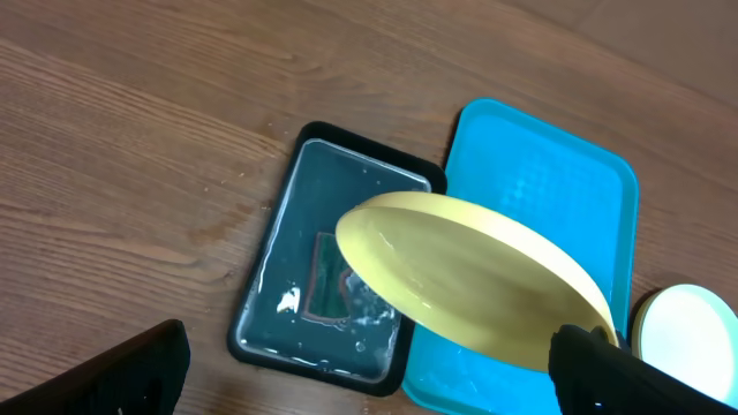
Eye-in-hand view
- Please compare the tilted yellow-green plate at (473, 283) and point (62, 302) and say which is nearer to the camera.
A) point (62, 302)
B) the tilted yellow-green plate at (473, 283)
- B)
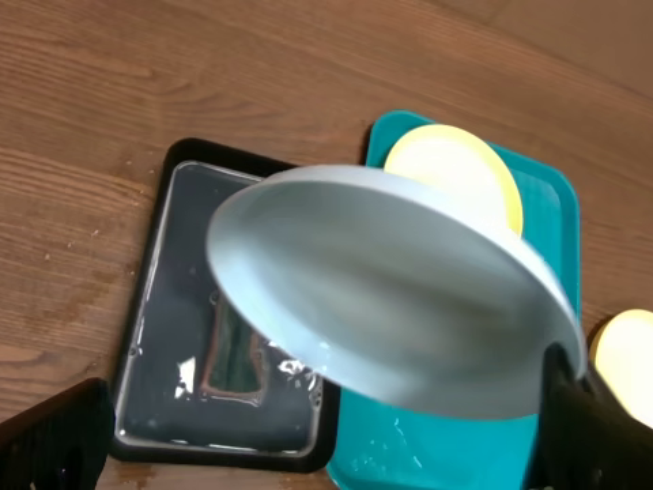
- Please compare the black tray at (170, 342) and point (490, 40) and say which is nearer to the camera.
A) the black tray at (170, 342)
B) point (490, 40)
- A)
